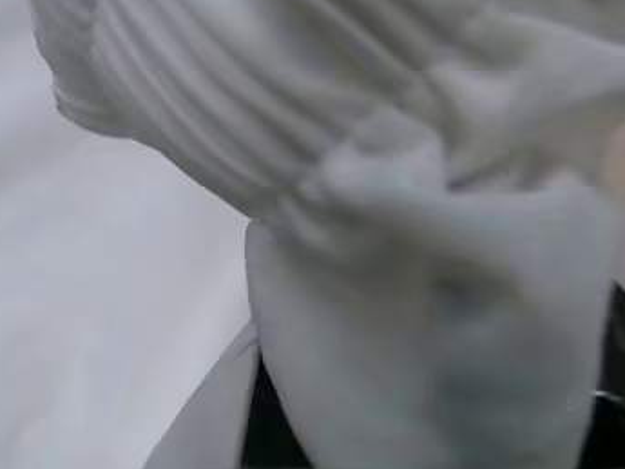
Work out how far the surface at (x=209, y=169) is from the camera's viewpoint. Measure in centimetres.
About 7.9 cm
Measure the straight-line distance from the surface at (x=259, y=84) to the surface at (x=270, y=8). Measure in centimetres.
About 0.8 cm
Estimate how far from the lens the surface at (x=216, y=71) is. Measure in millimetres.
About 77 mm
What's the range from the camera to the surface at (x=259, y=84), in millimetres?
About 76 mm
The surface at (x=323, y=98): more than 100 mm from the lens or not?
No
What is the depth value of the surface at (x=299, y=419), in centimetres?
About 6.9 cm
